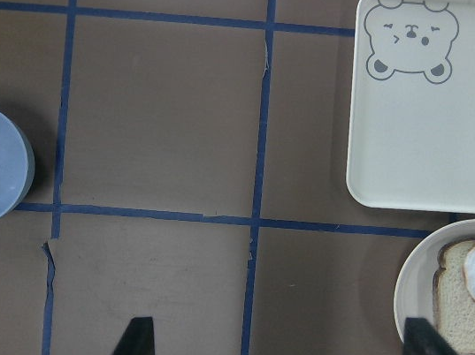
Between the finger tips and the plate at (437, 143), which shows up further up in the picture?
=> the plate at (437, 143)
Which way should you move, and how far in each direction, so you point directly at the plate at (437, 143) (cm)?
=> right 22.2 cm and up 6.7 cm
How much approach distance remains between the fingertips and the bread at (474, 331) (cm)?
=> roughly 30.7 cm
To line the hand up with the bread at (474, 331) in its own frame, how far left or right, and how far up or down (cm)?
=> right 26.0 cm and down 15.5 cm
